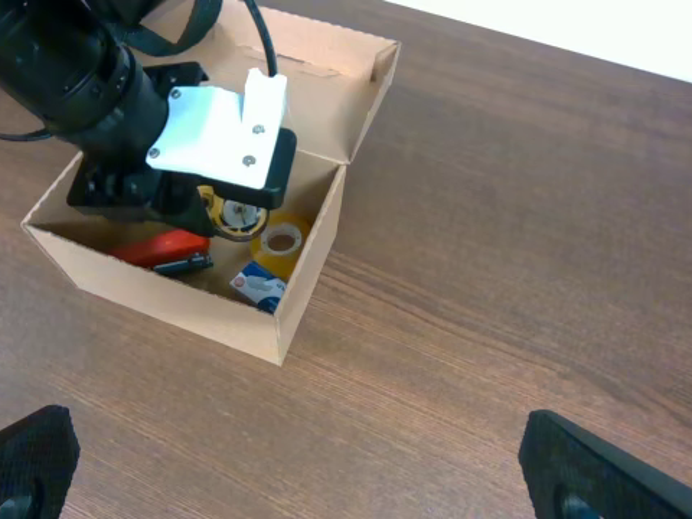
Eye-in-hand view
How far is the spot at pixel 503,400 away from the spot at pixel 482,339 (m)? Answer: 0.050
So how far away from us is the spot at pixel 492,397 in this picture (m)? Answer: 0.378
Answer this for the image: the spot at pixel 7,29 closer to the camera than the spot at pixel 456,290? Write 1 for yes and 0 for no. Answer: 1
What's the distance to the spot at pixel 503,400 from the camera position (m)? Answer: 0.378
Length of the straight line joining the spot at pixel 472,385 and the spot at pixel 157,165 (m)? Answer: 0.285
